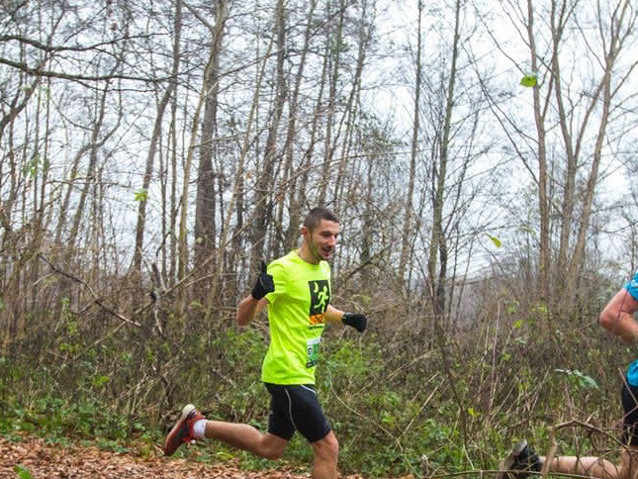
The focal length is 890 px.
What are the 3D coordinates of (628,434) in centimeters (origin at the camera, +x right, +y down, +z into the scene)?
(123, 78, 363)

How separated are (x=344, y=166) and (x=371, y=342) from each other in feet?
9.48

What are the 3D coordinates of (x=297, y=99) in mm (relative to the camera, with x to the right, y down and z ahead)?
(-413, -2620, 16548)

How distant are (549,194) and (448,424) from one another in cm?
1288

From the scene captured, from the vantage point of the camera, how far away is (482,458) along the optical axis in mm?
3748

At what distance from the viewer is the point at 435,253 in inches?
255

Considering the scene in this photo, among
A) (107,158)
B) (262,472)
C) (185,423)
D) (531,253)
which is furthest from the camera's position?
(531,253)

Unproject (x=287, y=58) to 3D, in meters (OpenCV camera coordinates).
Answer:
(-0.64, -3.63, 17.74)

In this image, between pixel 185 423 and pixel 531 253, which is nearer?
pixel 185 423

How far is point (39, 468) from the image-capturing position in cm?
795

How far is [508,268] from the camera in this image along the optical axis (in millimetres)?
17741

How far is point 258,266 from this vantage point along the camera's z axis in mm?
11956

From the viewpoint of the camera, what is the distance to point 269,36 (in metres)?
16.9

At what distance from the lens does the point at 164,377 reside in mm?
10086

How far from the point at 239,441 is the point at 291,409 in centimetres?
67

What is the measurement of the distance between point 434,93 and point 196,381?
15865 millimetres

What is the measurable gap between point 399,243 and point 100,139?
590 centimetres

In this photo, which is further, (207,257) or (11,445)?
(207,257)

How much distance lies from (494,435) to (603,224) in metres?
18.0

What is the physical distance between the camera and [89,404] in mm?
10094

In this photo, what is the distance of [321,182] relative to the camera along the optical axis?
40.2ft

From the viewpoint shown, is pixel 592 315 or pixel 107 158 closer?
pixel 592 315

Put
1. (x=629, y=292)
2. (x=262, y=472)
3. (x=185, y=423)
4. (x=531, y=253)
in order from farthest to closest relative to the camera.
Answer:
(x=531, y=253) > (x=262, y=472) > (x=185, y=423) > (x=629, y=292)
